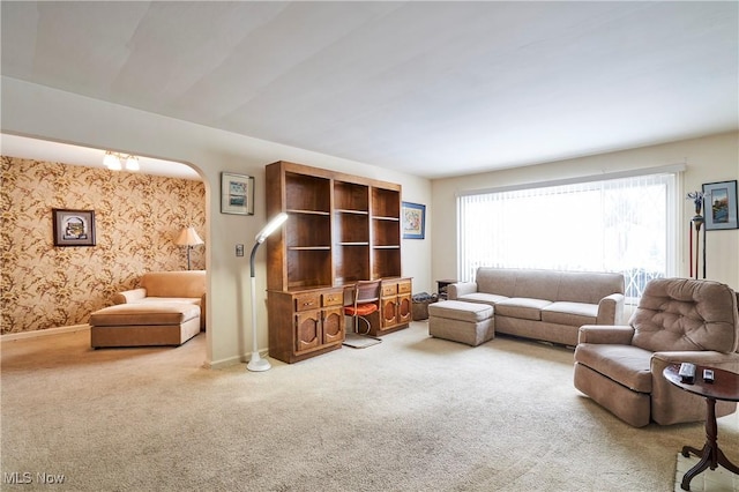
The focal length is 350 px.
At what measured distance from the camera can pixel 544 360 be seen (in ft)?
11.9

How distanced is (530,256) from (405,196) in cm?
212

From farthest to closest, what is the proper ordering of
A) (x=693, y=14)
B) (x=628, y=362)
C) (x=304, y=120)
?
(x=304, y=120) > (x=628, y=362) > (x=693, y=14)

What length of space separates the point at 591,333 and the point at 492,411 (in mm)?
1071

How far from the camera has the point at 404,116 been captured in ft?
10.4

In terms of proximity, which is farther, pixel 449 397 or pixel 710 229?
pixel 710 229

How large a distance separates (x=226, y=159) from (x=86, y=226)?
3205mm

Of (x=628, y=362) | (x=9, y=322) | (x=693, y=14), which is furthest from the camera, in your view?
(x=9, y=322)

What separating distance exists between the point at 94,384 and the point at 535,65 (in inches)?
172

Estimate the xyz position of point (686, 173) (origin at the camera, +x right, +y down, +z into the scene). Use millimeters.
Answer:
(3572, -813, 3920)

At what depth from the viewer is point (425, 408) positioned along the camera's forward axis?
102 inches

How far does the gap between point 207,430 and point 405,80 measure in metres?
2.75

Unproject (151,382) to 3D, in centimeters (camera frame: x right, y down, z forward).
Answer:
(-196, 123, 314)

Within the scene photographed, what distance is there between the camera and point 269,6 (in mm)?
1663

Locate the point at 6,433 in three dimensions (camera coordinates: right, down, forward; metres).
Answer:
(-2.39, 1.23, 2.29)

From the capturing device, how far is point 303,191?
14.0 feet

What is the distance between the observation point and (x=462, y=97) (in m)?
2.75

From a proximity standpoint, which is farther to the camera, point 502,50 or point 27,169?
point 27,169

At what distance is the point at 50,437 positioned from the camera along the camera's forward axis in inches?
88.6

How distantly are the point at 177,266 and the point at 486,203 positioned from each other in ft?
17.6

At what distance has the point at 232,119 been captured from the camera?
325 cm

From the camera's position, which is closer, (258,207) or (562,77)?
(562,77)

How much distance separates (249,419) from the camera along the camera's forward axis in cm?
245
